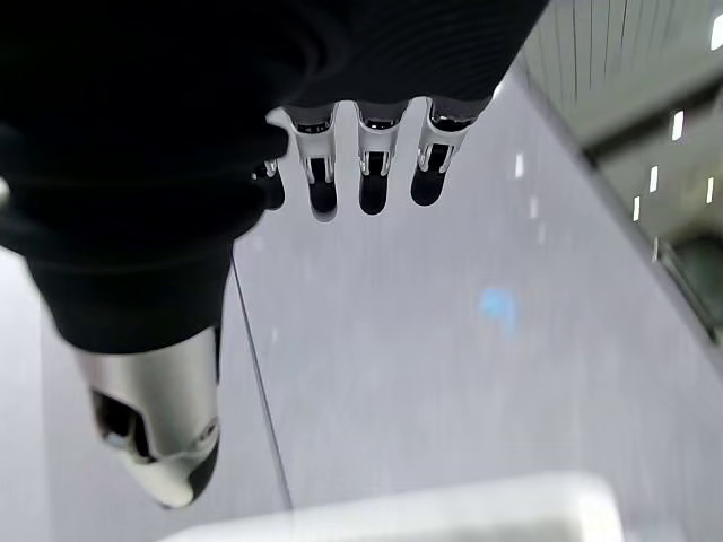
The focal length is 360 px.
The camera is separated from the point at (188,483) by 9.6 centimeters.
The z-distance from the camera to the point at (480,395) is 51.2 centimeters.
From the point at (188,483) to the point at (348,55) it is 10.9 centimeters.
Out of the point at (348,55) and the point at (372,184), closest to the camera is the point at (348,55).
The camera is separated from the point at (708,492) by 36.7 centimeters.
The point at (260,416) is at a depth of 70.5 centimeters.
The vector from the point at (708,492) to the point at (260,416) has a length of 64.8 centimeters.
